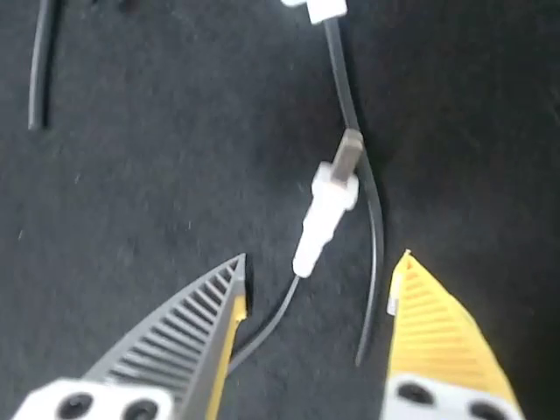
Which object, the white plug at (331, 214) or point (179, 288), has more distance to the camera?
Point (179, 288)
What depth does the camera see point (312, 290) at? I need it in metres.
~0.159 m
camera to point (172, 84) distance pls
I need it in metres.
~0.146 m
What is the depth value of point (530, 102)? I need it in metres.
~0.134 m
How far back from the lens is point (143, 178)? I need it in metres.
~0.155 m
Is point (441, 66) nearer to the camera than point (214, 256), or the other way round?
Point (441, 66)
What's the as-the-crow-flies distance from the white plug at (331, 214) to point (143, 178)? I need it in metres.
~0.074 m
